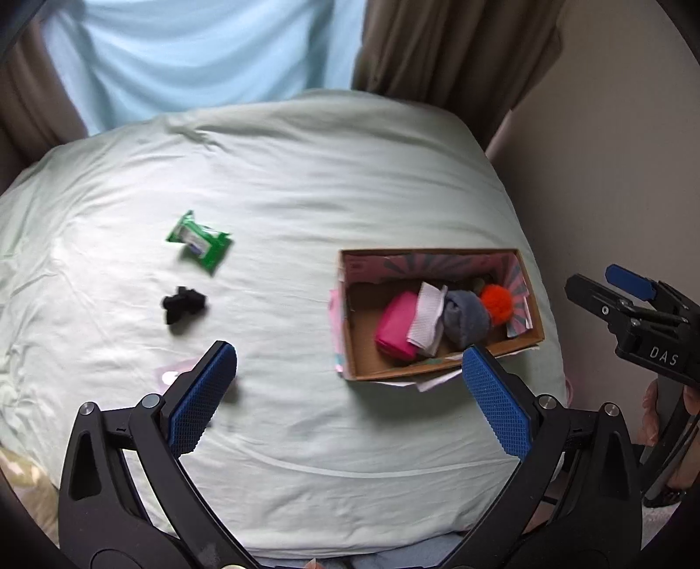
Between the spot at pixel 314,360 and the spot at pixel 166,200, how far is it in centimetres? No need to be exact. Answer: roughly 45 centimeters
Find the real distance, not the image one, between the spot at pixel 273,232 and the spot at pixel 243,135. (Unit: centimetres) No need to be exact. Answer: It's about 29 centimeters.
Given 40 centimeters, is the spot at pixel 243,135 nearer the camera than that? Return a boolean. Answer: False
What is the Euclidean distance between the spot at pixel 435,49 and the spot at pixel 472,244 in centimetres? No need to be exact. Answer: Best guess: 59 centimeters.
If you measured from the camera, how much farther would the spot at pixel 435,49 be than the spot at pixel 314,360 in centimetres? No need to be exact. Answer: It's 17 centimeters deeper.
